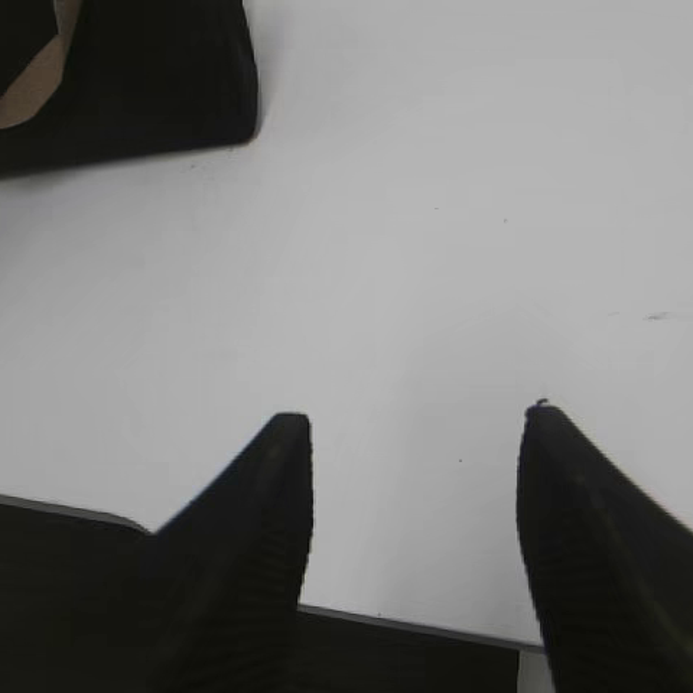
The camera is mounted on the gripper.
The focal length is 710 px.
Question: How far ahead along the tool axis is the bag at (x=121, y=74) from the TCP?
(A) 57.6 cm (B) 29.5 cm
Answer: B

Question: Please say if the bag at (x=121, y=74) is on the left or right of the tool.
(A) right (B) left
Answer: B

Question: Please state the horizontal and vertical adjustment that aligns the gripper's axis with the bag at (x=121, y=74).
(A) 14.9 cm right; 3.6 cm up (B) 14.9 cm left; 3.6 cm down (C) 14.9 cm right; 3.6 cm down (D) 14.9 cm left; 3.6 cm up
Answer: D

